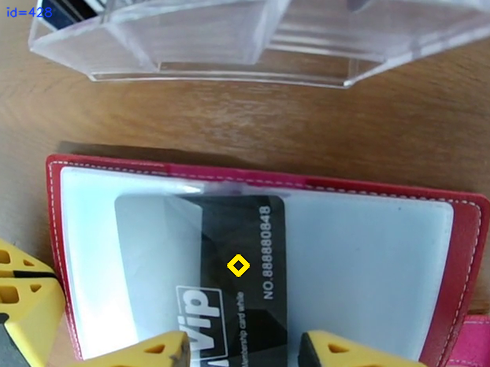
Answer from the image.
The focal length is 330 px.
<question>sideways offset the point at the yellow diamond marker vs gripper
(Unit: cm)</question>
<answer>left: 0.8 cm</answer>
